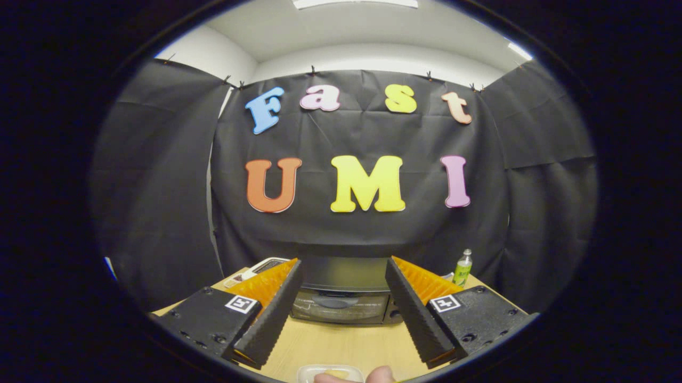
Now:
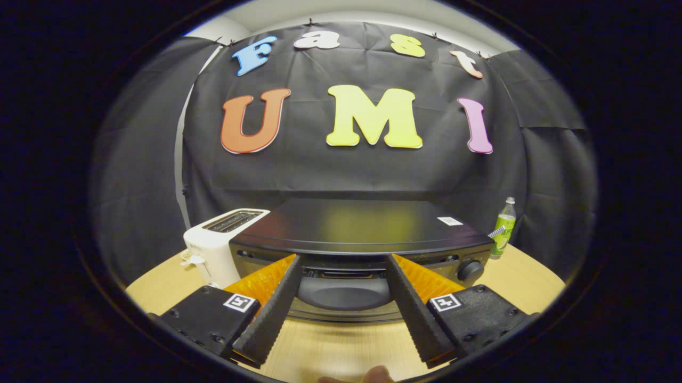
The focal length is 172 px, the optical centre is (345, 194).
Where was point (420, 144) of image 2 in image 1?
[403, 207]
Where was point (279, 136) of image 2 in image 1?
[295, 202]
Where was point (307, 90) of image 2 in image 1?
[315, 160]
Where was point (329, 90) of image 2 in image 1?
[332, 162]
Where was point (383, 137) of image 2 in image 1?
[373, 204]
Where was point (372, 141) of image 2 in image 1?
[365, 208]
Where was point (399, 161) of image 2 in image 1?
[386, 222]
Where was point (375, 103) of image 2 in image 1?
[368, 173]
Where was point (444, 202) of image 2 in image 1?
[421, 250]
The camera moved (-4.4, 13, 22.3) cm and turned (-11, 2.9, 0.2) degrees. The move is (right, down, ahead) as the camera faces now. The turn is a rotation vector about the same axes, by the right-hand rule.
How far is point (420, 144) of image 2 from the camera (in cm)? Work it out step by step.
Match in image 1: (403, 207)
Lens distortion: too large to triangulate
Depth by eye ≈ 57.3 cm
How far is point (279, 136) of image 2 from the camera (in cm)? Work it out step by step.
Match in image 1: (295, 202)
Lens distortion: too large to triangulate
Depth by eye ≈ 54.1 cm
